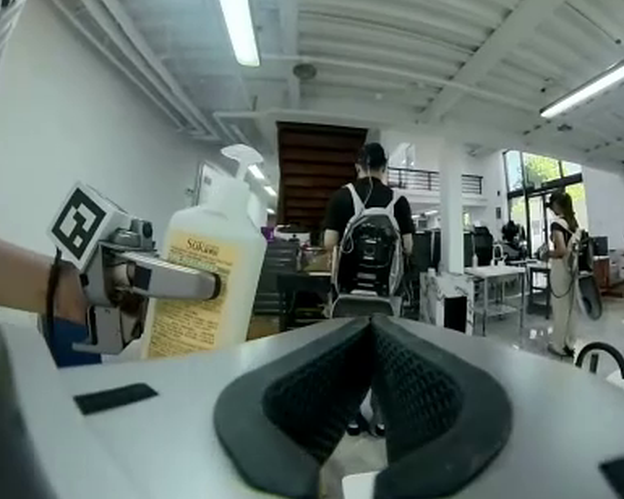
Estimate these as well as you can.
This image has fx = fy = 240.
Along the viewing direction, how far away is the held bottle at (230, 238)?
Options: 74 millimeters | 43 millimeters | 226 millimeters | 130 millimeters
226 millimeters

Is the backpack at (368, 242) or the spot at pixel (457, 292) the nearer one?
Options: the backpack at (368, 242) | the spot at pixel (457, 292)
the backpack at (368, 242)

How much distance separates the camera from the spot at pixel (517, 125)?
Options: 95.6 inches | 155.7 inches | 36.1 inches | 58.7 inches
95.6 inches

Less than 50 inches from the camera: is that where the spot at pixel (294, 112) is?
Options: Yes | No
No

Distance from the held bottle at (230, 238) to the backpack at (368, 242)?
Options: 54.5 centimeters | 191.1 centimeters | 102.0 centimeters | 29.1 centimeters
102.0 centimeters

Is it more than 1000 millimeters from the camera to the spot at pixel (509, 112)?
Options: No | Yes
Yes

